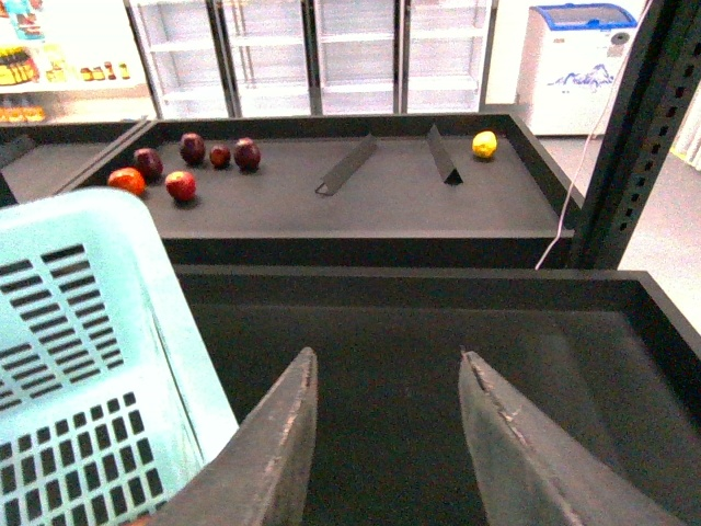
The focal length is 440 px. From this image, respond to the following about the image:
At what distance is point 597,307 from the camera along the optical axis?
73.0 cm

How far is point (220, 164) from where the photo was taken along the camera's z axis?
128.1 cm

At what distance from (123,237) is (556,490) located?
0.977 ft

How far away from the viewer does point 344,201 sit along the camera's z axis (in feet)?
3.54

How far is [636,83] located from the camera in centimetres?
57.8

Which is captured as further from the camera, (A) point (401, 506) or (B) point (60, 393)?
(A) point (401, 506)

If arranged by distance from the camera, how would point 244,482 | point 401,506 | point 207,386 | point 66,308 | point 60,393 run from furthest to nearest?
point 401,506 → point 60,393 → point 66,308 → point 207,386 → point 244,482

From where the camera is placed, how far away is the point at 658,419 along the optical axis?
1.859ft

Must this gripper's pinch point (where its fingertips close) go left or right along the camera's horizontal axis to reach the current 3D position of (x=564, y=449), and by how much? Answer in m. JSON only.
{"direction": "right", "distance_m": 0.026}

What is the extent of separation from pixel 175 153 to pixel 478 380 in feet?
4.86

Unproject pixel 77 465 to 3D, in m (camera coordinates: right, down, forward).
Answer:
(-0.217, 0.156, 0.342)

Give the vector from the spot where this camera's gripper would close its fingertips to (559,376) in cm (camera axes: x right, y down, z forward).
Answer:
(29.6, 13.5, 53.1)

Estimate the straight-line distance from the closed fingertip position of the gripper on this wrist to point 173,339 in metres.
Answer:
0.15

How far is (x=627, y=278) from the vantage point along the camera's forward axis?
69.9cm

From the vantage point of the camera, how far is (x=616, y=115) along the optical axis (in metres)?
0.63

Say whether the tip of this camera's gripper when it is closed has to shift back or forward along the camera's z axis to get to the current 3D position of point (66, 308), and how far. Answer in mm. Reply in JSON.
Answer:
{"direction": "forward", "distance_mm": 219}

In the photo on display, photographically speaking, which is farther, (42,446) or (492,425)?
(42,446)

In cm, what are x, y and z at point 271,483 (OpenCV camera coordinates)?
(-1.1, 3.0, 6.1)

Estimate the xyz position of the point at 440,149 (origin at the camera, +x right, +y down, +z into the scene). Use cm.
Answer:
(25.8, -34.0, 125.1)

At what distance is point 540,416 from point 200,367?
6.65 inches

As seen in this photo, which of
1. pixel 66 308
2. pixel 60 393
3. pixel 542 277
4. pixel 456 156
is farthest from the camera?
pixel 456 156

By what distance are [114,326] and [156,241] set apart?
124mm

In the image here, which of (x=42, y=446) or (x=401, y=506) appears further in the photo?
(x=401, y=506)

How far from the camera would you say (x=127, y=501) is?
0.33 metres

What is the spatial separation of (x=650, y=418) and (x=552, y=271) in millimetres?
253

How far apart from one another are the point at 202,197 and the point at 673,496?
1074 millimetres

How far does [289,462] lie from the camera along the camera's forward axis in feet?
0.21
